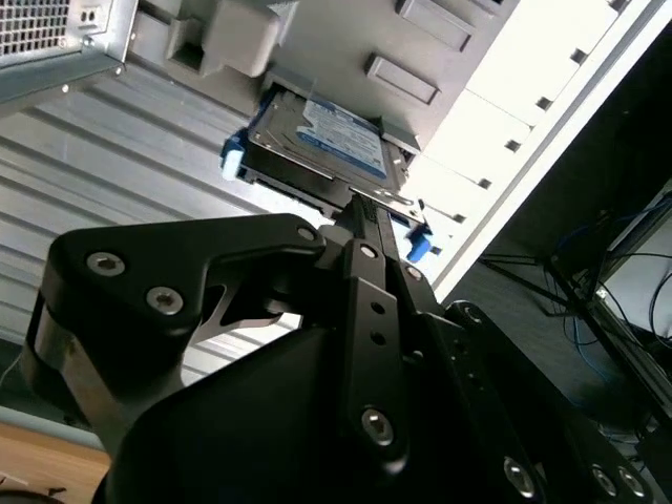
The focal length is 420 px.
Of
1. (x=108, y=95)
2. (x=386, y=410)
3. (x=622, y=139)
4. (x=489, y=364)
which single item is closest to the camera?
(x=386, y=410)

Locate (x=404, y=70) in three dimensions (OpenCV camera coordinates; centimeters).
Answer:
(5.3, -13.4, 31.2)

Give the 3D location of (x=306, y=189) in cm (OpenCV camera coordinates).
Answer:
(-1.5, -3.1, 21.3)

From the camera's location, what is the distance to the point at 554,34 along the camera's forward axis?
31.0 cm

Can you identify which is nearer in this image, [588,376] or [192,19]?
[192,19]

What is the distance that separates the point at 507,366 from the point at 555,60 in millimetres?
309

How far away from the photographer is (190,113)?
346 mm

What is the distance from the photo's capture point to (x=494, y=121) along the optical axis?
34.5cm

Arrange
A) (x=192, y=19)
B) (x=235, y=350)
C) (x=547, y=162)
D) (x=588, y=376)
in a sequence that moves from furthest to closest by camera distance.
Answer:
(x=588, y=376) → (x=235, y=350) → (x=547, y=162) → (x=192, y=19)

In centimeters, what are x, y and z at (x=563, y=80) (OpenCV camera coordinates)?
(18.2, -13.4, 32.7)

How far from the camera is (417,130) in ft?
1.123

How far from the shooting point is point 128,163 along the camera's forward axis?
1.211ft

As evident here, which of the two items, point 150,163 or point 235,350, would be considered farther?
point 235,350

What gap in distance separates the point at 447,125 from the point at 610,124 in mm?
1040

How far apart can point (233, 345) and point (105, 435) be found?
43.1cm

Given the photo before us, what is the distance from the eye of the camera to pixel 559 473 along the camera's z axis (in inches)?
3.13

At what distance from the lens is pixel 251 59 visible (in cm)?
19.0

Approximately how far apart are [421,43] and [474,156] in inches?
4.23

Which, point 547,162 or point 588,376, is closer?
point 547,162

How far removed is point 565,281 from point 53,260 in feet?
4.507

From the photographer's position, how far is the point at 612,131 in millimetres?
1127

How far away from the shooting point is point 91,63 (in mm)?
287

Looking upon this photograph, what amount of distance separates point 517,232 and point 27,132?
1.259m
